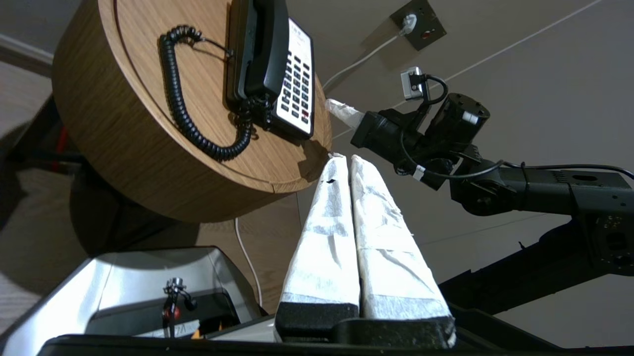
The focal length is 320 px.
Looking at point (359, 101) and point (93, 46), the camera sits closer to point (93, 46).
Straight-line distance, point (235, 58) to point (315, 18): 451 mm.
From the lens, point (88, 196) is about 873 mm away.
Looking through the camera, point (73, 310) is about 534 mm away.
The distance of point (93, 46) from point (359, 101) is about 958 mm.
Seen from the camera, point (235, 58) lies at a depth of 443 mm.
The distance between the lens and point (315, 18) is 806 mm.
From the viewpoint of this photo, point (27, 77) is 850 mm away.
